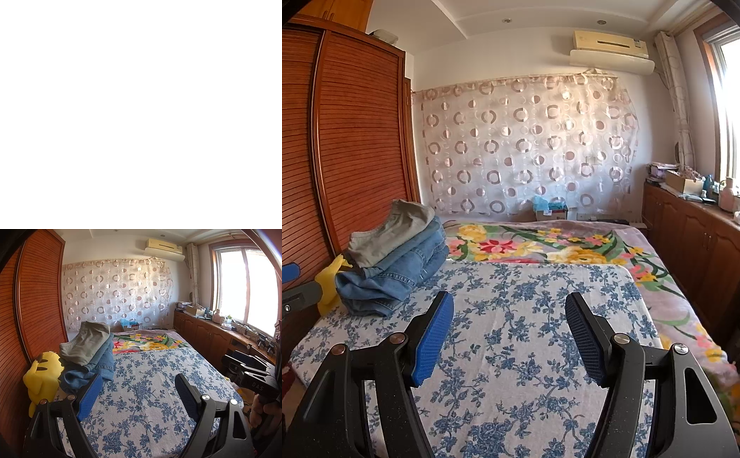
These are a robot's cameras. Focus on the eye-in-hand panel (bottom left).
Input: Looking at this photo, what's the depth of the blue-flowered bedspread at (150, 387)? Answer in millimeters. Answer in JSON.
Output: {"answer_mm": 325}
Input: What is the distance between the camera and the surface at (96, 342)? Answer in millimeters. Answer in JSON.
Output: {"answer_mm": 342}
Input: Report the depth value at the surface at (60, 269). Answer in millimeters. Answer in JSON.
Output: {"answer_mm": 754}
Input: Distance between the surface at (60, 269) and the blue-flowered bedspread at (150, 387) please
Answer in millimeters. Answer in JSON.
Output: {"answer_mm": 1435}
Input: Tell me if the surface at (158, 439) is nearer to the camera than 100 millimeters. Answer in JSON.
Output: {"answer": false}
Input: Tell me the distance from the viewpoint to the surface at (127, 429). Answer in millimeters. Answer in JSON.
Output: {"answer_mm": 203}
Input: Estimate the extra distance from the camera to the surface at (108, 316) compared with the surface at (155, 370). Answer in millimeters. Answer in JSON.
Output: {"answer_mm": 1571}
